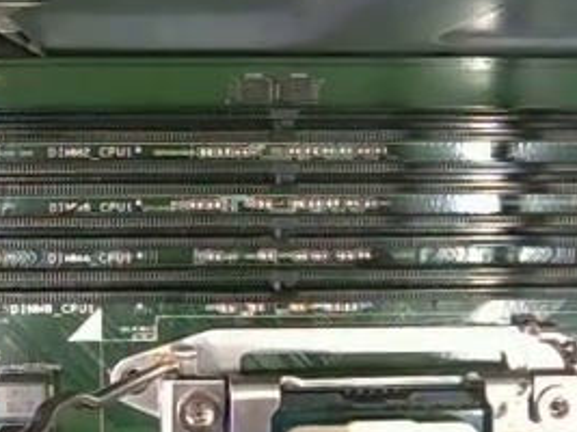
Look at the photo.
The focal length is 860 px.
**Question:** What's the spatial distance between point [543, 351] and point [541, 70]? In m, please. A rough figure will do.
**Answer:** The distance of point [543, 351] from point [541, 70] is about 0.06m.

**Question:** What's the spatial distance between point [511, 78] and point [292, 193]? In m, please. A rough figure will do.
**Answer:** The distance of point [511, 78] from point [292, 193] is about 0.05m.

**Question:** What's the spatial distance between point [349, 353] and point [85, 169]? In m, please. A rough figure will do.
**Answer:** The distance of point [349, 353] from point [85, 169] is about 0.06m.

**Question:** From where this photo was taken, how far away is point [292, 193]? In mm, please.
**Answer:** Looking through the camera, point [292, 193] is about 170mm away.

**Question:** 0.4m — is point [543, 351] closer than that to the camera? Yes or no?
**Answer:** yes

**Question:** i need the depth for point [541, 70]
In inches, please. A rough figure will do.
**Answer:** From the viewpoint of this photo, point [541, 70] is 7in away.

